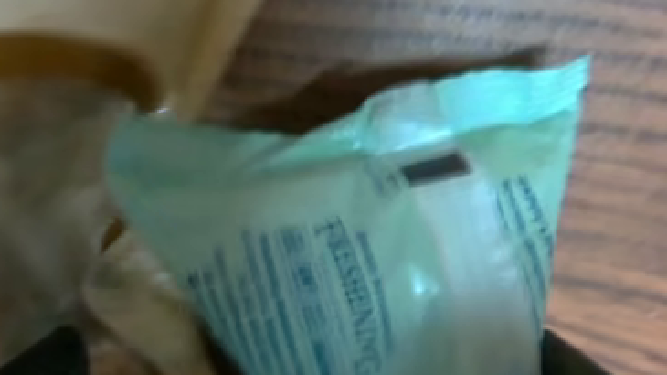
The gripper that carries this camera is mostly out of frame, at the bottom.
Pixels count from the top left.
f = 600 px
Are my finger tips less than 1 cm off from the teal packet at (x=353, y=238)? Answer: nope
